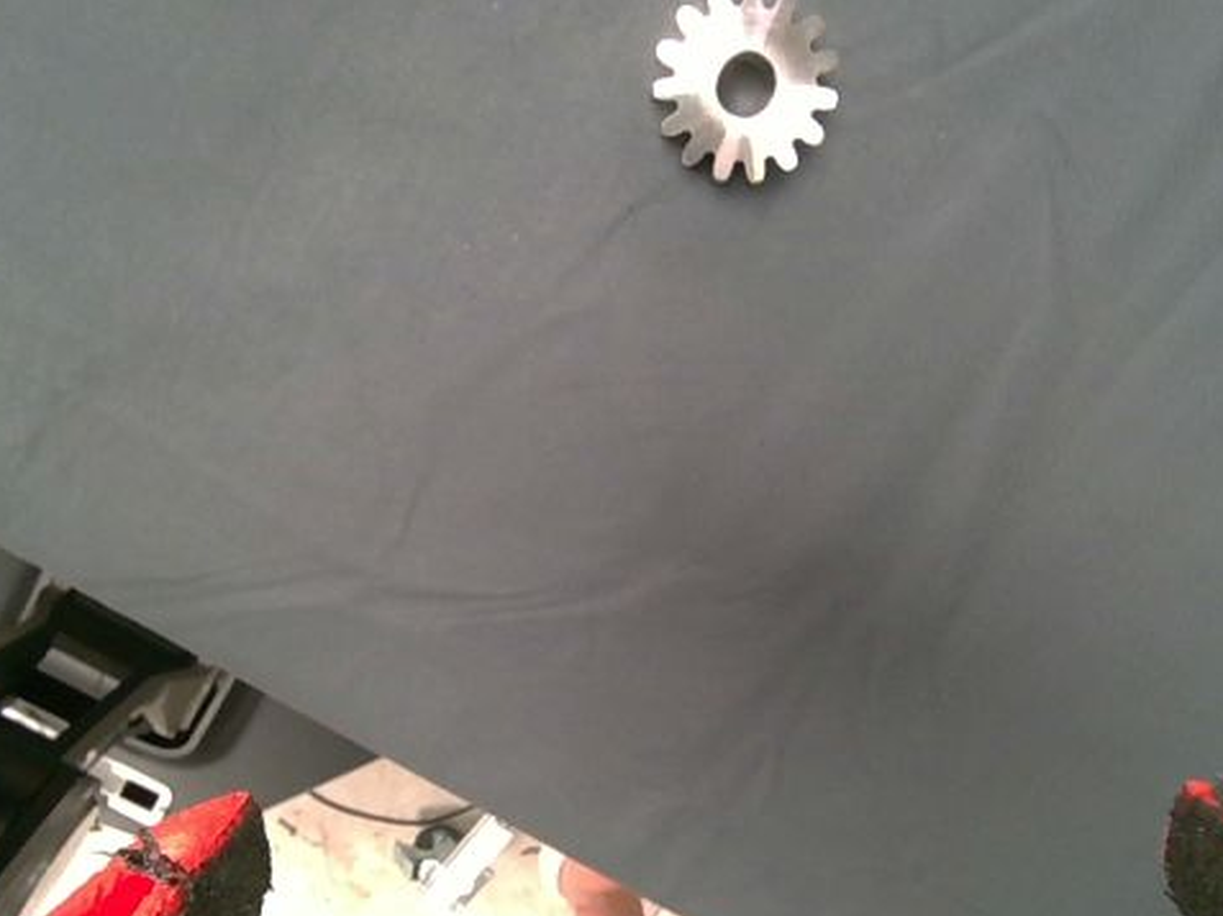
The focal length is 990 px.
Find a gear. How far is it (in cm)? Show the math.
Position in the image: (749, 32)
Endpoints: (657, 80), (816, 80)
Size in the image = 816 − 657 = 159 px
True size ≈ 4.3 cm
Distance = focal length × true size ÷ size in the image = 990 × 4.3 ÷ 159 = 26.8 cm
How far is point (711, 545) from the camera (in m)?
0.339
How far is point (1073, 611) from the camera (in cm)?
34.9
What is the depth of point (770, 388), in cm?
31.8
